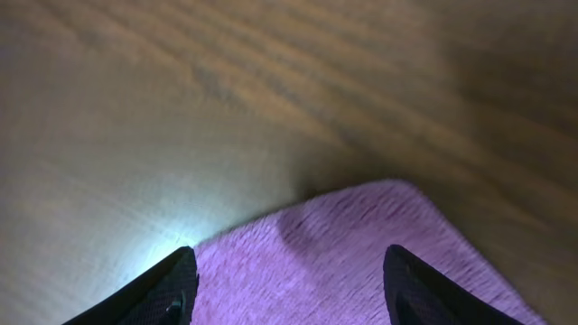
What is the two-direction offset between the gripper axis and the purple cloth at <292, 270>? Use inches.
It's 0.1 in to the right and 1.8 in down.
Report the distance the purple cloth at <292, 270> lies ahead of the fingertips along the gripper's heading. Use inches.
Roughly 1.7 in ahead of the tips.
